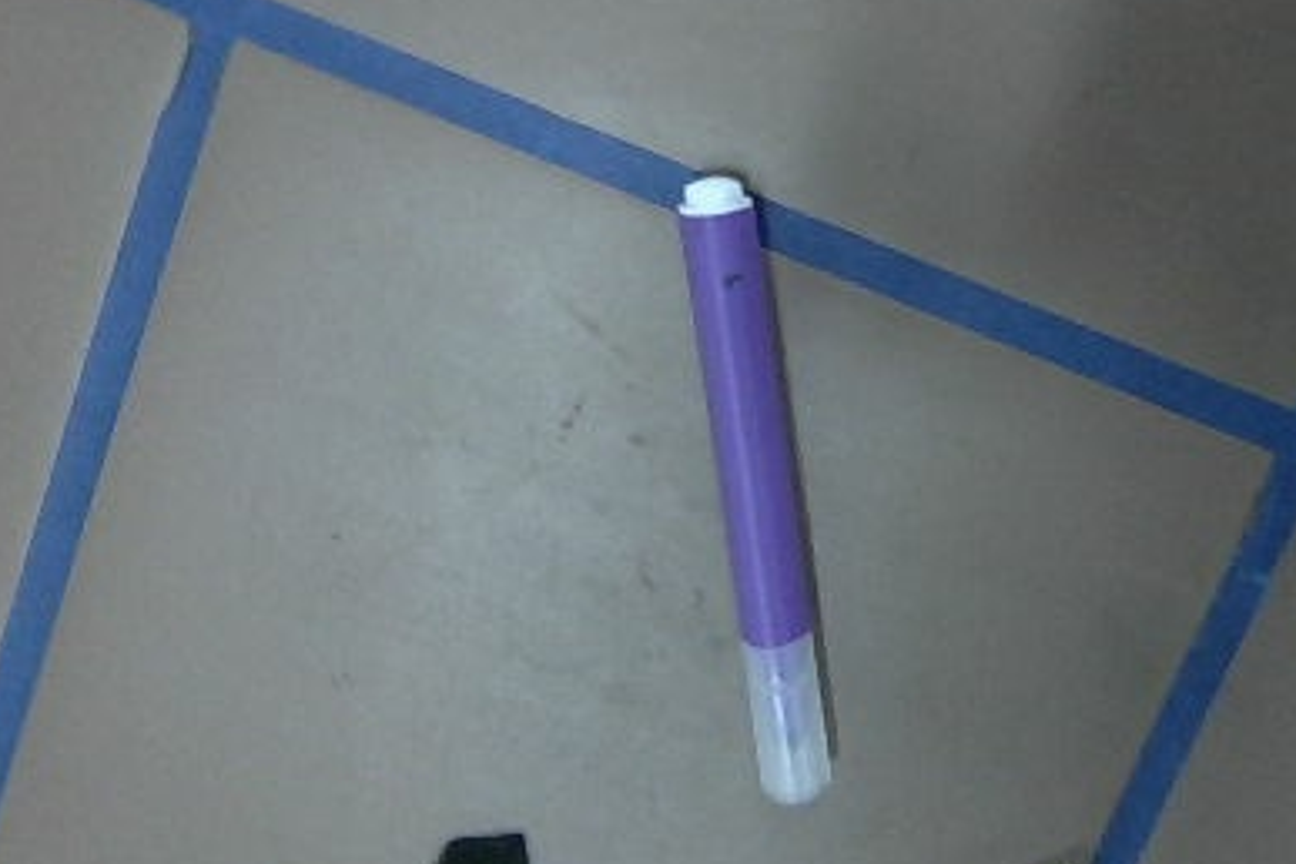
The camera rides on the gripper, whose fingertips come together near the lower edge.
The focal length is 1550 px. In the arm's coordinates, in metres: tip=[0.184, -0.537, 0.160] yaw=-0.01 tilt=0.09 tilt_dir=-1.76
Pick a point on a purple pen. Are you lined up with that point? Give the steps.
Purple pen: at (728, 282)
Spot straight below the gripper: (950, 441)
Error right in the picture ≈ -0.042 m
Error up in the picture ≈ 0.035 m
Picture right, in the arm's axes = (cos(yaw), sin(yaw)) = (cos(-0.01), sin(-0.01)) = (1.000, -0.010)
Picture up, in the arm's axes = (-sin(yaw), cos(yaw)) = (0.010, 1.000)
Move = error right × picture right + error up × picture up = -0.042 × (1.000, -0.010) + 0.035 × (0.010, 1.000) = (-0.042, 0.035) m
Goal = tip + move = (0.184, -0.537) + (-0.042, 0.035) = (0.142, -0.502) m
Distance to move = √((-0.042)² + 0.035²) = 0.055 m
Lined up (within 0.02 m)? 0.055 ≥ 0.02, so no
